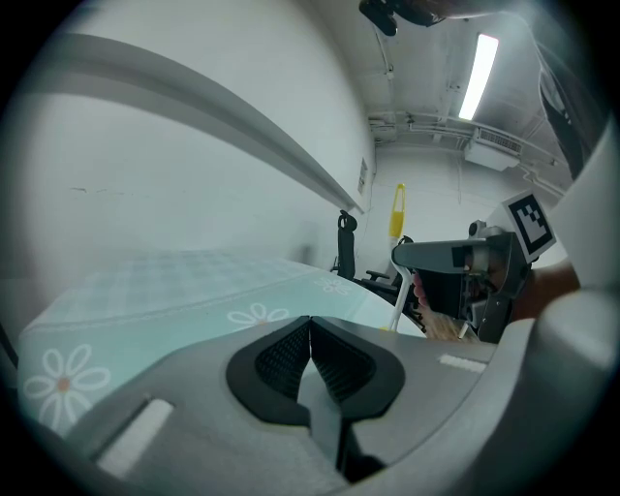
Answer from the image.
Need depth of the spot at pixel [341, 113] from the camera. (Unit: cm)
125.9
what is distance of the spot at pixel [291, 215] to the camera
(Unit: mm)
1250
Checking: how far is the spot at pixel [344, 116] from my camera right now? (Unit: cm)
132.5
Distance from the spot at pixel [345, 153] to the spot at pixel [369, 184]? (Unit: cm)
141.6
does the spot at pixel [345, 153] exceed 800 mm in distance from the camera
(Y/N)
Y
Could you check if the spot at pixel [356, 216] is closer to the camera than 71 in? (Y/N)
N
